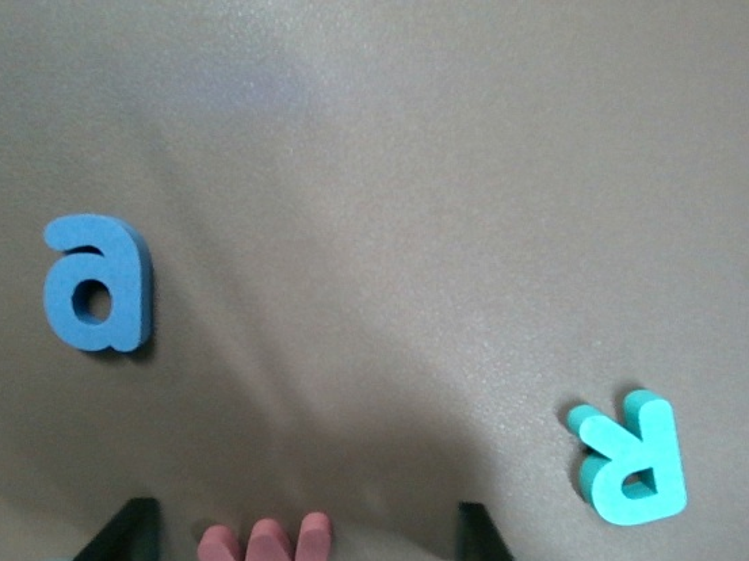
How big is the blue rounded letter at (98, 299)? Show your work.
True size ≈ 3.3 cm
Edge pixels: (98, 214), (98, 351)
Apparent size = 351 - 214 = 137 px
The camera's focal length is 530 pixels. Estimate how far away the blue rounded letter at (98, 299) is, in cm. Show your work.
Depth = focal length · true size / apparent size = 530 · 3.3 / 137 = 12.8 cm
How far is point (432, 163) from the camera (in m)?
0.132
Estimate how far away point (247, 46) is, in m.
0.126
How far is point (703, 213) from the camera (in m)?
0.137
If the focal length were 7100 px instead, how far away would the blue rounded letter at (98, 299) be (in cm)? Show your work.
Depth = focal length · true size / apparent size = 7100 · 3.3 / 137 = 171.0 cm
